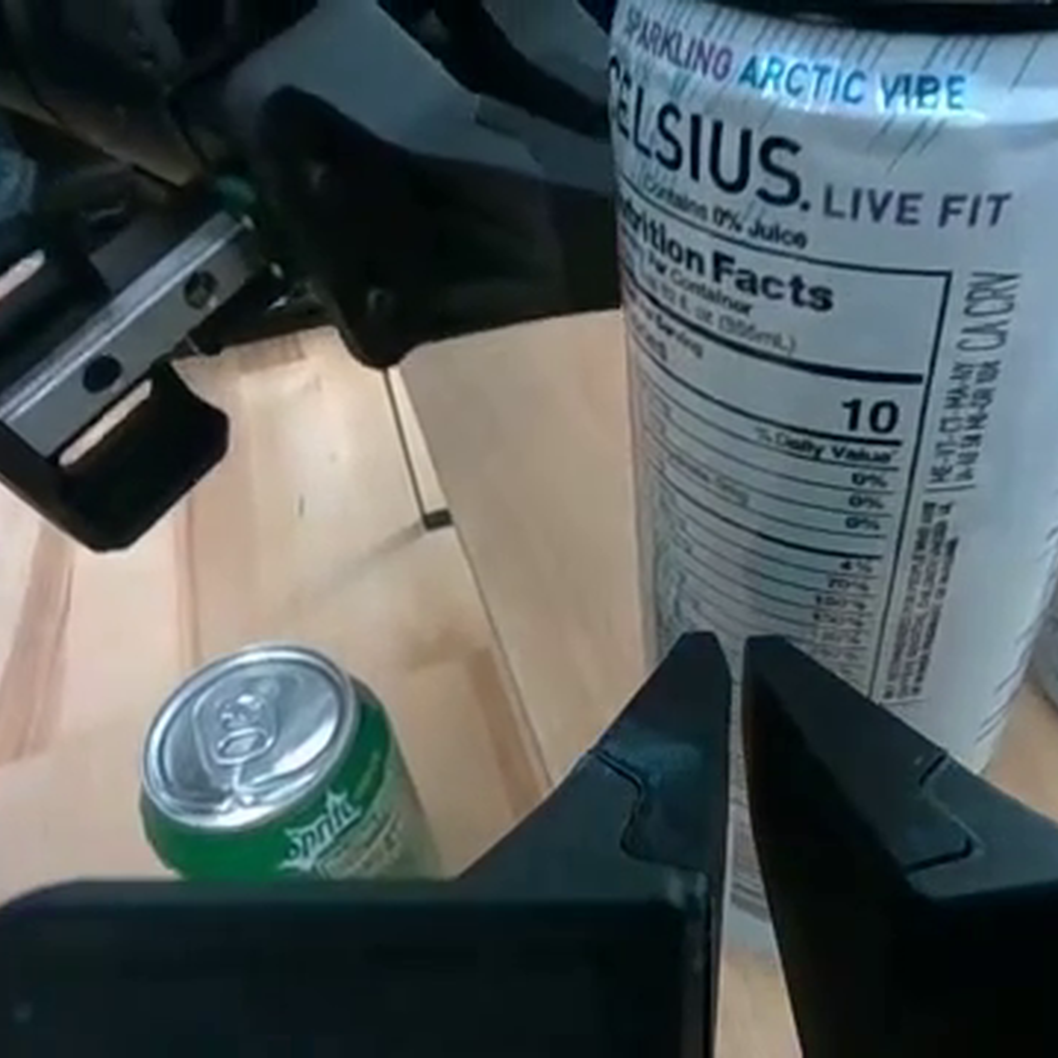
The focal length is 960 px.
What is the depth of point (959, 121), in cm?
7.3
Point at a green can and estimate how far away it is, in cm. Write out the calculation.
Position in the image: (280, 771)
Endpoints: (144, 764), (400, 760)
Size in the image = sqrt((400 - 144)^2 + (764 - 760)^2) = 256 px
Real size: about 6.1 cm
Depth = focal length * real size / size in the image = 960 * 6.1 / 256 = 22.9 cm
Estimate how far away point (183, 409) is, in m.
0.17
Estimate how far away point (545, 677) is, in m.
0.22
